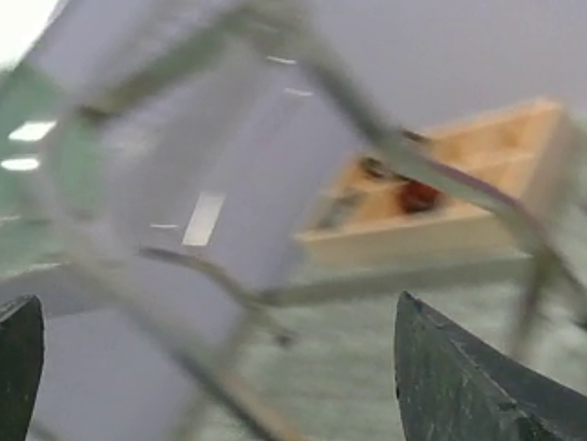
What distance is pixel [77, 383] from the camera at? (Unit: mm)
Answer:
Around 863mm
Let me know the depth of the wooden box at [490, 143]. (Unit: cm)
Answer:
Around 81.3cm
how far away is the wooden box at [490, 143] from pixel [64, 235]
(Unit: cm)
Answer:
Around 60.8cm
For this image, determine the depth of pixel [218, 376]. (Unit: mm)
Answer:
Around 339mm
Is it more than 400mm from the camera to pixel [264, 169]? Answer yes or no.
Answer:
Yes
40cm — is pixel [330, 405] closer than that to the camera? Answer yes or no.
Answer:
No
